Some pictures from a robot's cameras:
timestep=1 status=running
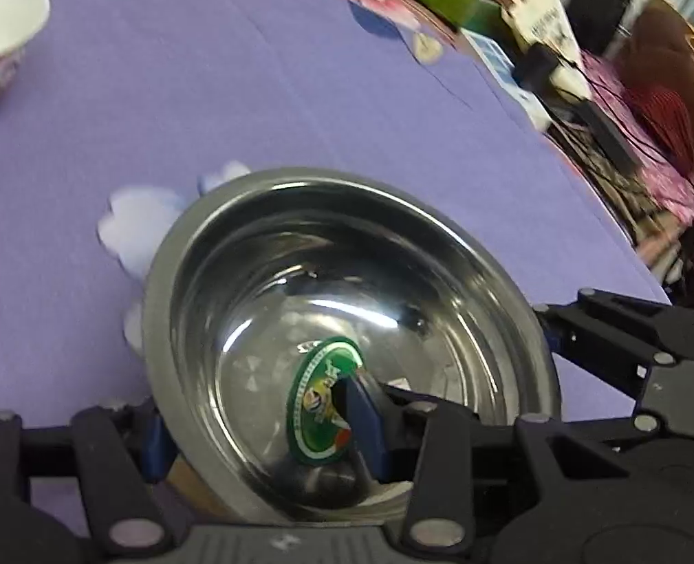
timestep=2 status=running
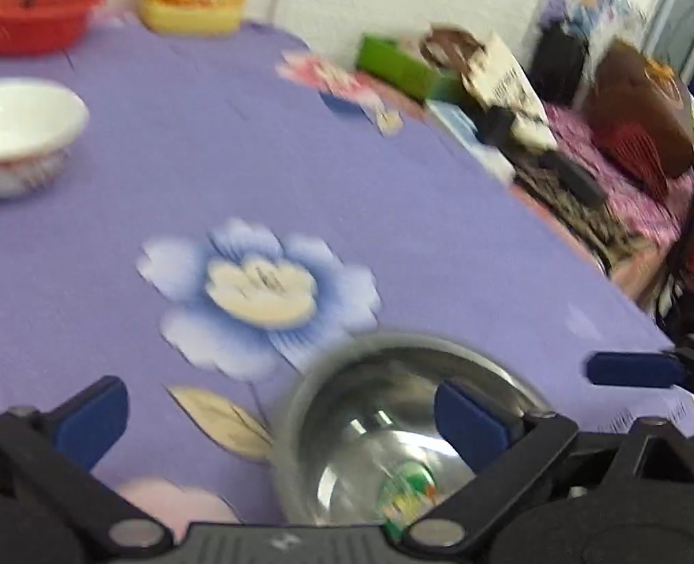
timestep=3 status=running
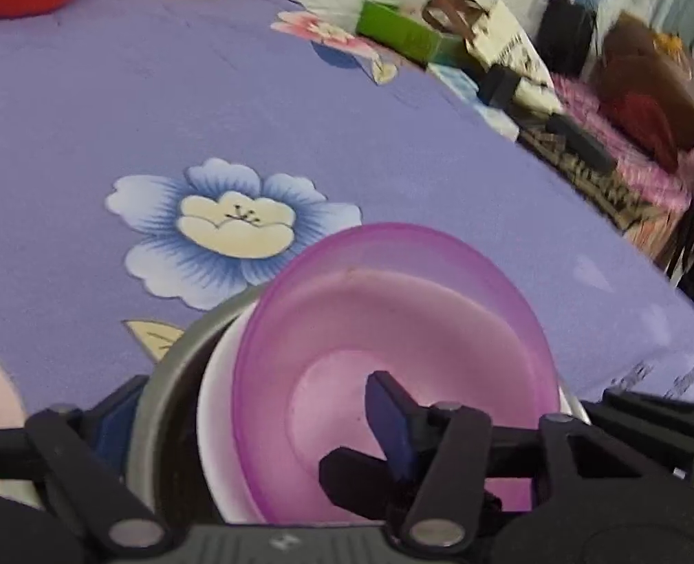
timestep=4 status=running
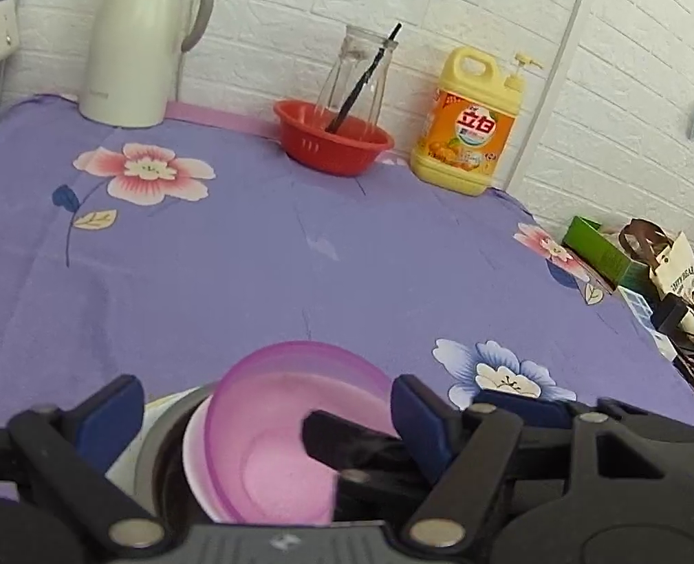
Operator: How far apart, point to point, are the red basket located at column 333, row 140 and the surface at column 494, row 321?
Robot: 31.9cm.
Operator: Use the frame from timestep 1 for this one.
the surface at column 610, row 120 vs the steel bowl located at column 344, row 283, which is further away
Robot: The surface at column 610, row 120.
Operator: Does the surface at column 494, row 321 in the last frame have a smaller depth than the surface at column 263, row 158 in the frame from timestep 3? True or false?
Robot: False.
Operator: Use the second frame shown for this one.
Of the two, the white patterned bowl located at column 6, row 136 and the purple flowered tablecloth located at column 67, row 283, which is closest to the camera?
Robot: The purple flowered tablecloth.
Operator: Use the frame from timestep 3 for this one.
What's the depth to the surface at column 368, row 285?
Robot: 16.2cm.
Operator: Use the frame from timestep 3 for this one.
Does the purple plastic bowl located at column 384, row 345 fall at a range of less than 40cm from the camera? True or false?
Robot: True.
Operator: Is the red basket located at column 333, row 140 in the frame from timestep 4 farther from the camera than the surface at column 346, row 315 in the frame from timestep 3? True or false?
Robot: True.
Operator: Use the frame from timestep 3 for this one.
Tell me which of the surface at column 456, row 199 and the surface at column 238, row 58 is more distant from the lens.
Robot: The surface at column 238, row 58.
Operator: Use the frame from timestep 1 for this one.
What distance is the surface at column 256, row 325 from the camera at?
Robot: 17.2cm.
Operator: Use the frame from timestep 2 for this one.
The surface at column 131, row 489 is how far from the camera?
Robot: 18.6cm.
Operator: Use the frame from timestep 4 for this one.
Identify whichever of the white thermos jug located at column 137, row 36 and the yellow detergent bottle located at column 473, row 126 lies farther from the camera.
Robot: The yellow detergent bottle.
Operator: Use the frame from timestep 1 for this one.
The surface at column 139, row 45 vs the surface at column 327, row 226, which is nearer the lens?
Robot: The surface at column 327, row 226.
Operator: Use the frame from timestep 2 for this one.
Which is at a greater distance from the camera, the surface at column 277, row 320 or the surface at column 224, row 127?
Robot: The surface at column 224, row 127.
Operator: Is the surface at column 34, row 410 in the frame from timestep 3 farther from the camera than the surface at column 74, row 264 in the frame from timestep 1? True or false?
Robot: False.
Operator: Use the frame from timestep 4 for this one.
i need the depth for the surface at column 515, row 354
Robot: 47.1cm.
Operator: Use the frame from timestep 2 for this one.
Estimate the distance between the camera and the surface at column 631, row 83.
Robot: 117.6cm.
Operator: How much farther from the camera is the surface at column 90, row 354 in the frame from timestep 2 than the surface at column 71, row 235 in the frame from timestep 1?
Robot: 3.4cm.
